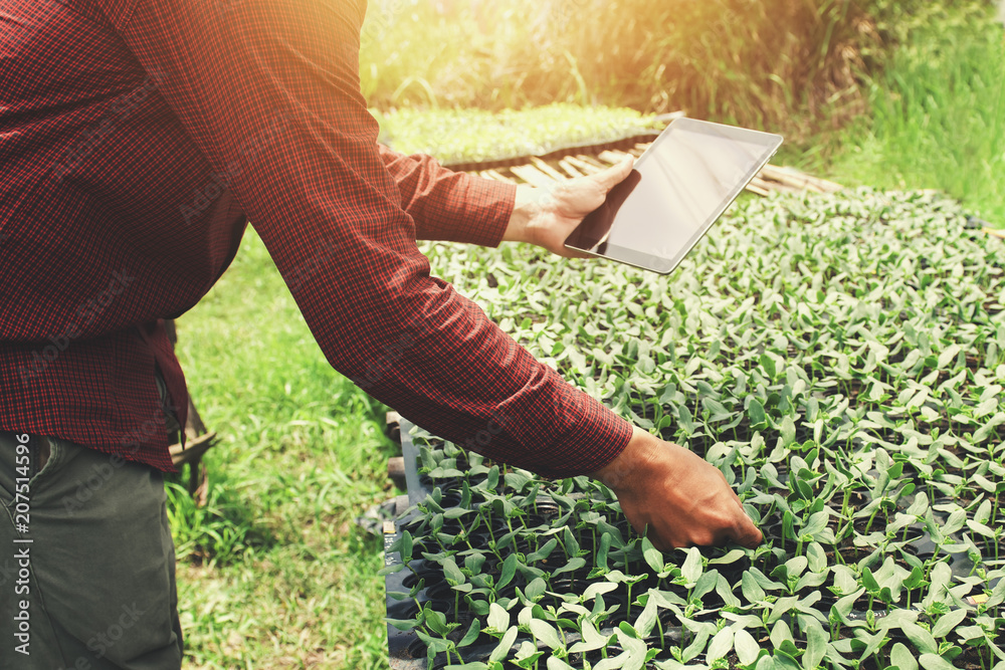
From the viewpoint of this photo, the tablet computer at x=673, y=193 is 91.6cm away.
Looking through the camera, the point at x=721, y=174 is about 91.0cm away.
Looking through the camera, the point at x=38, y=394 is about 70.5cm away.
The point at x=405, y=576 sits 68.6cm from the camera.
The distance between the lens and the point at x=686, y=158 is 94.8cm.
